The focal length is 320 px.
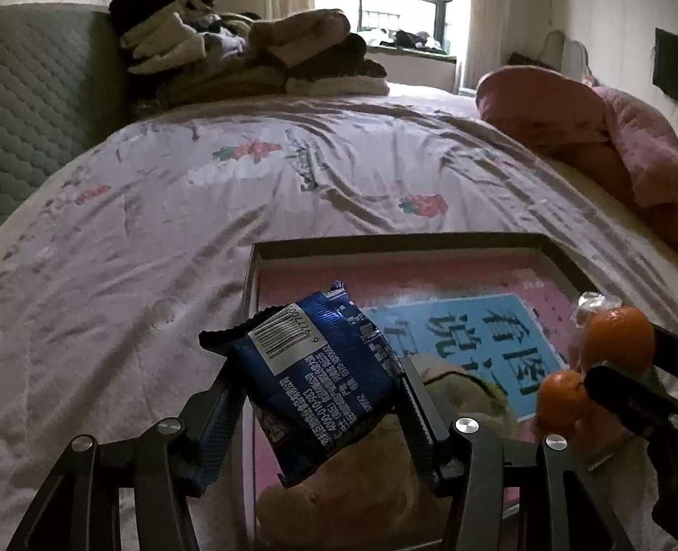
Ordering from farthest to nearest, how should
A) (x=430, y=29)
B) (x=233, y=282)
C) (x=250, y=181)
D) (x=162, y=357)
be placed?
(x=430, y=29) > (x=250, y=181) > (x=233, y=282) > (x=162, y=357)

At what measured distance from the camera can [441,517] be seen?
0.329 ft

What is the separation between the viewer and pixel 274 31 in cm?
84.2

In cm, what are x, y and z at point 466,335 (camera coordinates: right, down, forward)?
(9.5, 4.4, 21.9)

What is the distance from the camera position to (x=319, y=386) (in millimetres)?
96

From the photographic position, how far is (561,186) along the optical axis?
45.1 cm

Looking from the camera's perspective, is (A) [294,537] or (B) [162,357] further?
(B) [162,357]

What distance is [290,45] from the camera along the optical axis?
0.869 meters

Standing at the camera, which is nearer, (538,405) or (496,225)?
(538,405)

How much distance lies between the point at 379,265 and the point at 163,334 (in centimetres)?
18.6

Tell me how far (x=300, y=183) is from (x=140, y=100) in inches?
38.76

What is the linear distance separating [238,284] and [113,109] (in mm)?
1024

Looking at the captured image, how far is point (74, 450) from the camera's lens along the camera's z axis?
51 millimetres

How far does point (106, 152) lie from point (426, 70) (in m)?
2.722

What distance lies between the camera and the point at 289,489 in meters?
0.112

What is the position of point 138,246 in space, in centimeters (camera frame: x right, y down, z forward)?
(-20.9, -3.2, 28.1)

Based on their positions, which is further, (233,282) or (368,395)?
(233,282)

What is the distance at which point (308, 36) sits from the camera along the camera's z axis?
862mm

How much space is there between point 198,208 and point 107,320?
17.9 cm

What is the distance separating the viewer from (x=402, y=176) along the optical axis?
1.415ft

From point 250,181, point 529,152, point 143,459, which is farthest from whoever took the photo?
point 529,152

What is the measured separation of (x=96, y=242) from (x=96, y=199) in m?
0.129

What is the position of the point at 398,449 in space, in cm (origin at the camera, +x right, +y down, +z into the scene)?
(2.5, 7.0, 11.1)
